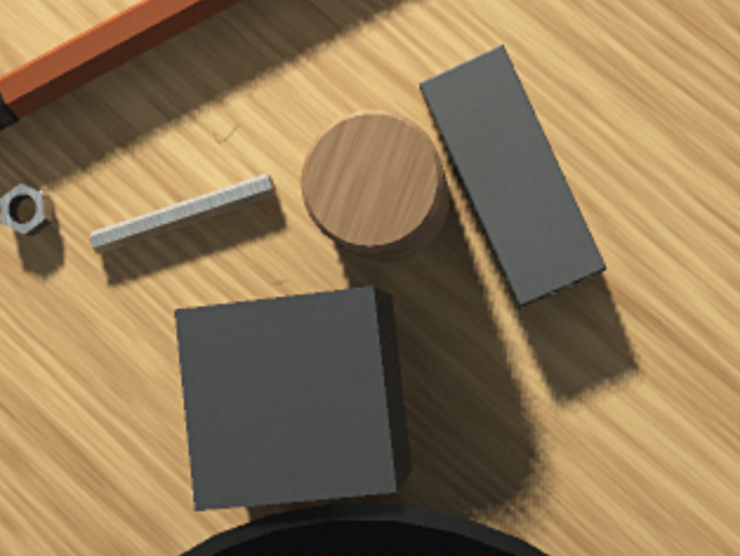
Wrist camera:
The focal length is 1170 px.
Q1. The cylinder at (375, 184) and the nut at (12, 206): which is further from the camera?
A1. nut

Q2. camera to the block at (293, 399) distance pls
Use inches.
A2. 8.2

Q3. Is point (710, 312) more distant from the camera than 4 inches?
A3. Yes

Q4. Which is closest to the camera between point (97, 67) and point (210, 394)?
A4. point (210, 394)

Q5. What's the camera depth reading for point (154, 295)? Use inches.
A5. 9.9

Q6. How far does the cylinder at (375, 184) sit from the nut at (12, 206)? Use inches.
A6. 3.4

